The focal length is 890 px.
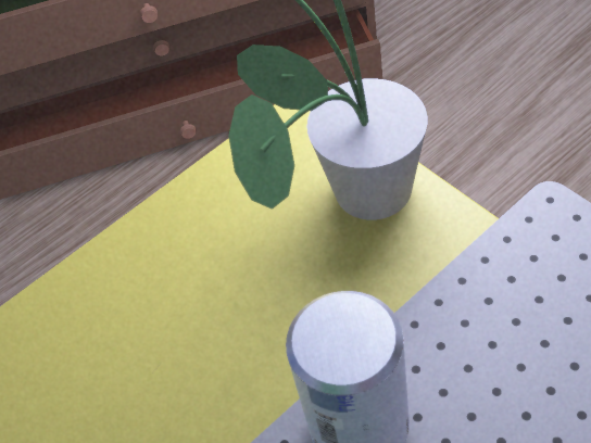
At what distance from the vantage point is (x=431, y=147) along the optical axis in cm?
156.9

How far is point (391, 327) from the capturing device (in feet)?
1.622

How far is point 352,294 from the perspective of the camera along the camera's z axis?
0.510 metres

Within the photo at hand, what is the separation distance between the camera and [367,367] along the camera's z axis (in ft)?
1.580

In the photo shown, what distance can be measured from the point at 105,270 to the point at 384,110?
24.8cm

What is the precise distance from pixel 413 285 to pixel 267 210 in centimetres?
13.6

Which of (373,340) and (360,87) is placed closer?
(373,340)

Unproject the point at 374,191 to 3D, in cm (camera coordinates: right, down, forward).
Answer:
(5.8, -2.2, 65.3)

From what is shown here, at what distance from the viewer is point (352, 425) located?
510mm

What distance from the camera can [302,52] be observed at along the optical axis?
1.728 meters

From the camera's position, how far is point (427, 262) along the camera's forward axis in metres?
0.663

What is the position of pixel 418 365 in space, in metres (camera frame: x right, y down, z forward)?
(0.085, 0.099, 0.613)

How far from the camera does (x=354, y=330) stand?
496mm

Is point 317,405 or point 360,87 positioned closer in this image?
point 317,405

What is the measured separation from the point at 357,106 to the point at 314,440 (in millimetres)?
228

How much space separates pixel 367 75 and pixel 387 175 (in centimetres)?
101.8

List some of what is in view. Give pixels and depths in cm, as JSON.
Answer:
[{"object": "can", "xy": [351, 379], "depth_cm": 47.9}]
